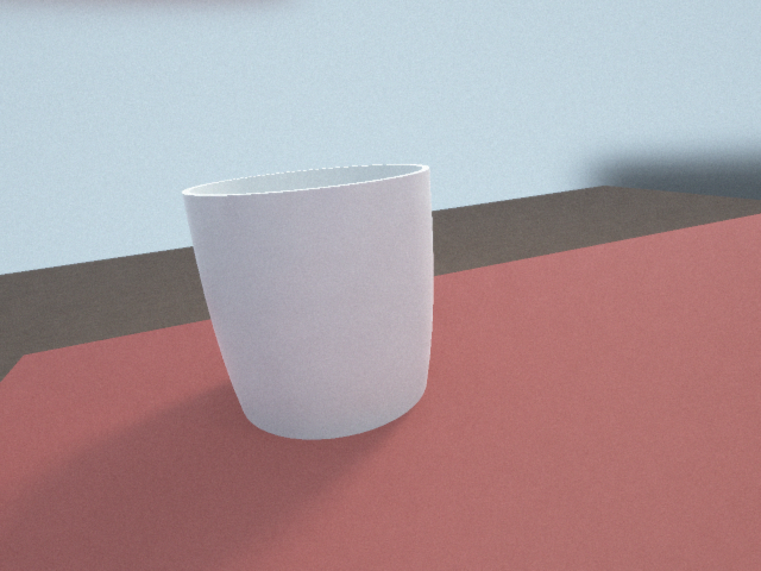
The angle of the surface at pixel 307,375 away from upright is 5 deg.
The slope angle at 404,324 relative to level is 86 deg.
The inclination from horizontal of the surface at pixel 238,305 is 88 deg.
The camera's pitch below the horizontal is 18 deg.
